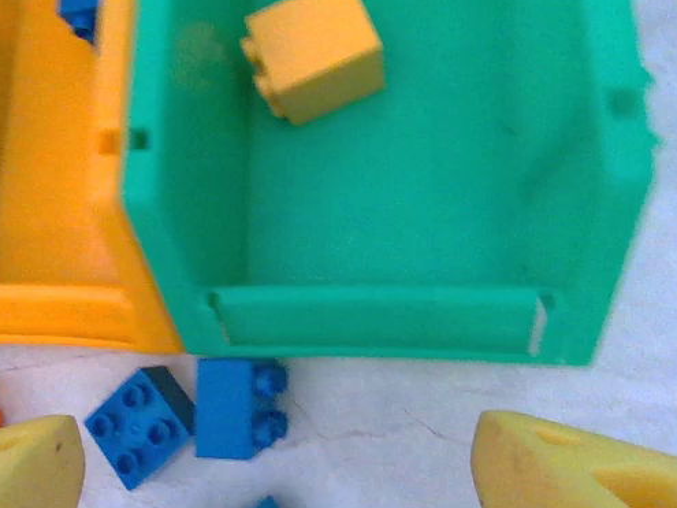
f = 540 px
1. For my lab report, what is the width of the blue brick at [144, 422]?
36 mm
